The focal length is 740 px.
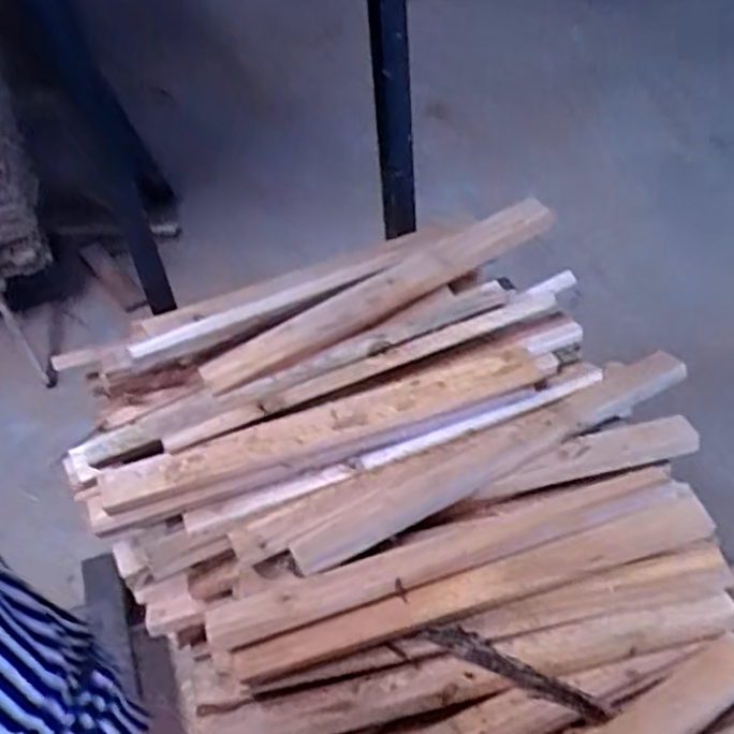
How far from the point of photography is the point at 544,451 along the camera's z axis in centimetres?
80.2

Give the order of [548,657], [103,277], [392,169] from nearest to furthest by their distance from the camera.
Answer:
[548,657]
[392,169]
[103,277]

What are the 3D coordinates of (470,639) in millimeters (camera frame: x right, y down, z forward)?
(99, 259, 702)

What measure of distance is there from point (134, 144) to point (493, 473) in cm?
237.7

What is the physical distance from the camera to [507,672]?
685 mm

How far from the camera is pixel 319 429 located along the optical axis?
0.795 m

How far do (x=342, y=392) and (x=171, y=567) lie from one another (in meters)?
0.264

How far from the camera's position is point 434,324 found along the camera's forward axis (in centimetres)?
86.3

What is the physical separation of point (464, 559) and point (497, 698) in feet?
0.420

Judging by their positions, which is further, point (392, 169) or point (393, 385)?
point (392, 169)

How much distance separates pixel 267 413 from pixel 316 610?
8.64 inches

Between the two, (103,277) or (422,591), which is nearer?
(422,591)

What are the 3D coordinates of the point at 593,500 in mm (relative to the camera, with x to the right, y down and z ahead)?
(234, 138, 760)

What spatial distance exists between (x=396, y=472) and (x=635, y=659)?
0.297 meters

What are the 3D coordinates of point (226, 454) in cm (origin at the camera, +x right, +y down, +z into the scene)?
(-15.1, 9.4, 79.4)

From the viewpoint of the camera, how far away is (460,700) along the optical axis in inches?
27.13

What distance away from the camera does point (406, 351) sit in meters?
0.842

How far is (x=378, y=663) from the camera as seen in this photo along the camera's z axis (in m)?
0.711

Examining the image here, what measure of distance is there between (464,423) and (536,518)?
0.130m

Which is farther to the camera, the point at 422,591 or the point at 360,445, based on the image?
the point at 360,445

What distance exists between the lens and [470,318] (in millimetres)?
866

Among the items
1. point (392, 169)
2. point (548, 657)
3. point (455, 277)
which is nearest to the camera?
point (548, 657)

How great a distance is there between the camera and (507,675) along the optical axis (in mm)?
685
